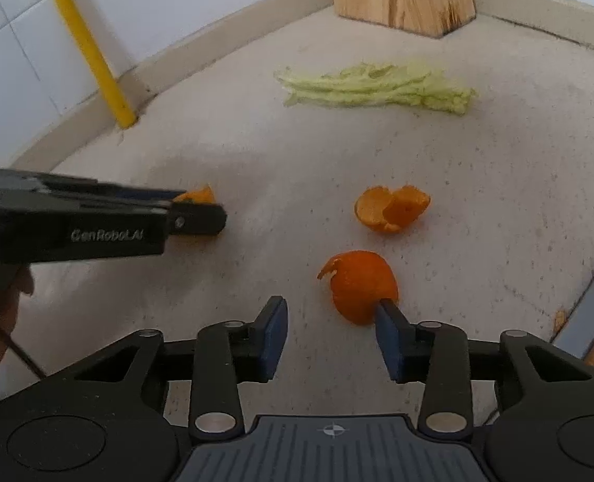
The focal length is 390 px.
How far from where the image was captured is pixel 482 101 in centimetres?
25.5

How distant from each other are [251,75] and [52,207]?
0.976 feet

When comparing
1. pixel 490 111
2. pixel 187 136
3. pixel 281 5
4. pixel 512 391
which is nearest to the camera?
pixel 512 391

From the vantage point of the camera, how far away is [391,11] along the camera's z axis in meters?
0.353

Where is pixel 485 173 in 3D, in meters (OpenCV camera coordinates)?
(0.111, -0.039, 0.211)

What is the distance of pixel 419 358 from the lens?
9.0 cm

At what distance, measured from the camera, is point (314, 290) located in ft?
0.643

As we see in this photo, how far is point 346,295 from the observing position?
172mm

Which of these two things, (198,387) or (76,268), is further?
(76,268)

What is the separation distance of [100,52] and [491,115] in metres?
0.376

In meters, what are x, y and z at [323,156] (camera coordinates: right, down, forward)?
(0.017, -0.057, 0.260)

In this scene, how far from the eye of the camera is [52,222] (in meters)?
0.119

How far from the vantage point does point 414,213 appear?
0.631ft

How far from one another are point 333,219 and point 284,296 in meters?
0.053

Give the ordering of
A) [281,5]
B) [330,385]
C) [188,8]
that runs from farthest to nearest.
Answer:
[281,5], [188,8], [330,385]

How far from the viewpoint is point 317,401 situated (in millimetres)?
160

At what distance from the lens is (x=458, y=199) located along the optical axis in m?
0.205

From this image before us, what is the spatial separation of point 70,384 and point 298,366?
121 millimetres

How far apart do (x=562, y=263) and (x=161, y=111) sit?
15.00 inches

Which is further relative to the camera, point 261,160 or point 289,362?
point 261,160

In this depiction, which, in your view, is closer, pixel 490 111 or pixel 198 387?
pixel 198 387

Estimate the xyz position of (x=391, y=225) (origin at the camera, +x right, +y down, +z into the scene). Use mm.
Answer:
(48, -8, 196)

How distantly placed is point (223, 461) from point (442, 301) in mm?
145
